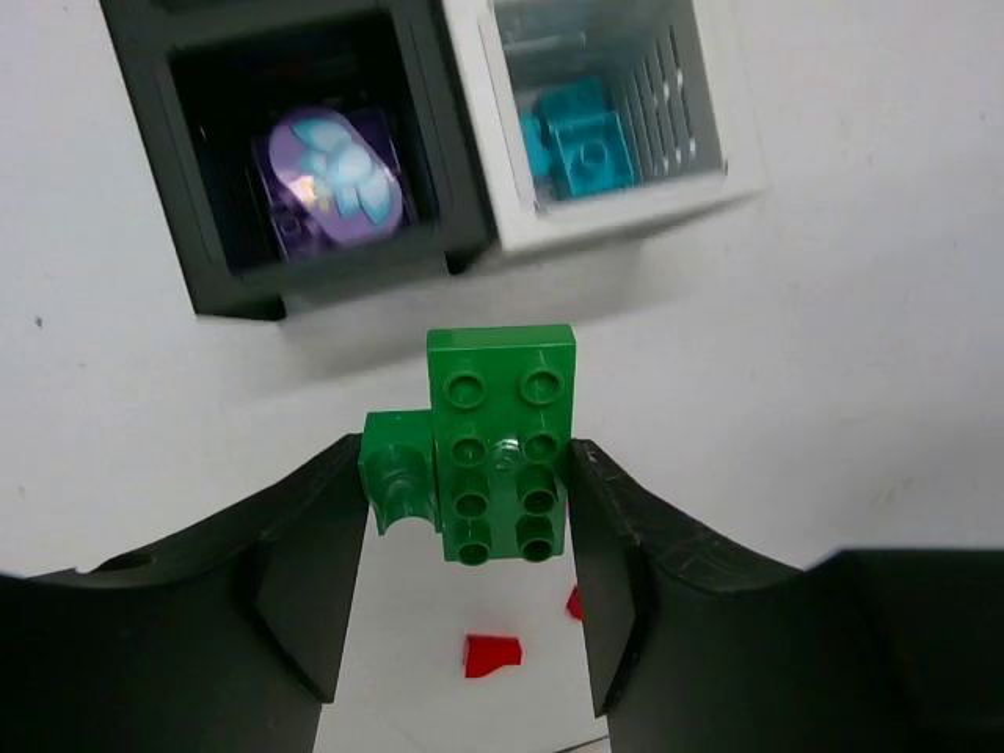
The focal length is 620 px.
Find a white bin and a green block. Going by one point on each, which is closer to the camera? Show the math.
White bin: at (664, 55), depth ≈ 25.1 cm
Green block: at (504, 380), depth ≈ 13.1 cm
Comparison: 13.1 < 25.1
Answer: green block
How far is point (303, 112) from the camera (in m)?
0.256
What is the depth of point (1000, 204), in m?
0.391
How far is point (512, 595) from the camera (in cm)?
36.7
